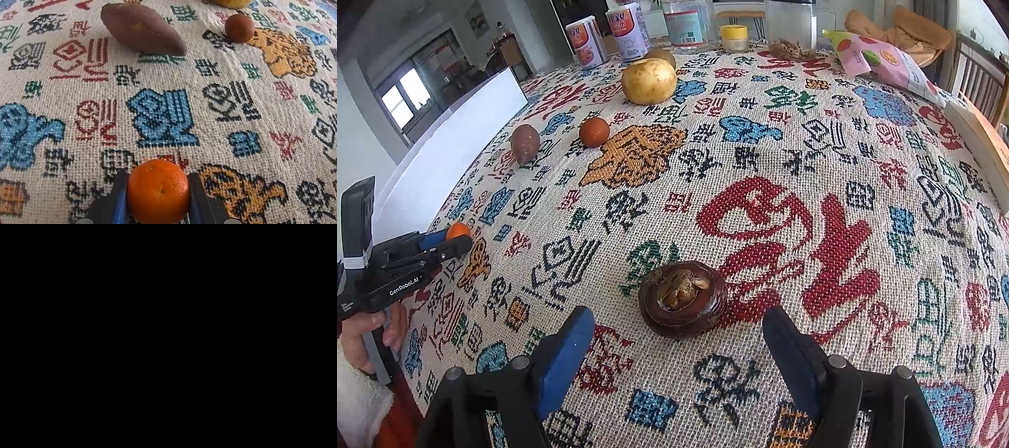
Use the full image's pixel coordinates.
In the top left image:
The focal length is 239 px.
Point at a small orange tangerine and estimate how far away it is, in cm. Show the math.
Position in the image: (158, 192)
Endpoints: (127, 191), (189, 193)
Apparent size = √((189 - 127)² + (193 - 191)²) = 62 px
True size ≈ 2.7 cm
Depth = focal length · true size / apparent size = 239 · 2.7 / 62 = 10.4 cm
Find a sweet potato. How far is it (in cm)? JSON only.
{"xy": [142, 28], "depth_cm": 17.5}
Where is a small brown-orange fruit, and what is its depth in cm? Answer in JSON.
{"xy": [239, 28], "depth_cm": 21.0}
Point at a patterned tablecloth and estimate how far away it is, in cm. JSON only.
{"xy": [197, 102], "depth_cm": 16.9}
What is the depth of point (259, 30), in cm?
24.7
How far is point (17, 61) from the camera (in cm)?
18.6
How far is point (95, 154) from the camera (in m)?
0.137
